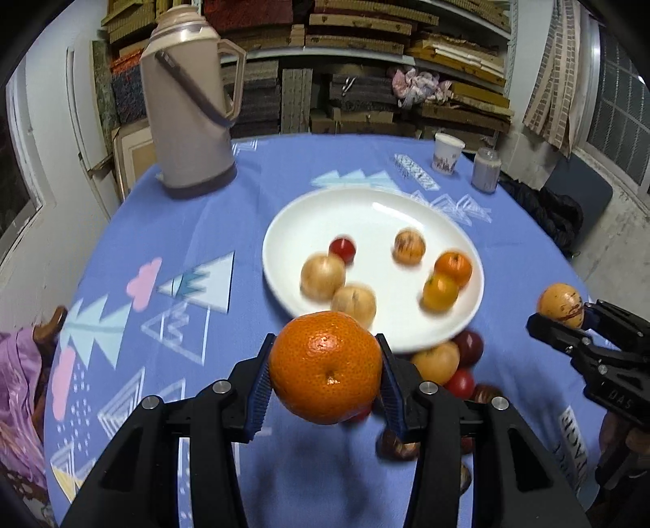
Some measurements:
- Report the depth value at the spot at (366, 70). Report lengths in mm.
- 1026 mm
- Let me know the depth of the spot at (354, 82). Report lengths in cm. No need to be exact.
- 105 cm
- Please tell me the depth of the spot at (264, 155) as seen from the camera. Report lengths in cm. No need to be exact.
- 52 cm
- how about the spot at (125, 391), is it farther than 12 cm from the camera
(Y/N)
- Y
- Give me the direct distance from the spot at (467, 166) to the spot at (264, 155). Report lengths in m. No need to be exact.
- 0.53 m
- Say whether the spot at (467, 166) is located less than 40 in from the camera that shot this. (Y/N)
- Y
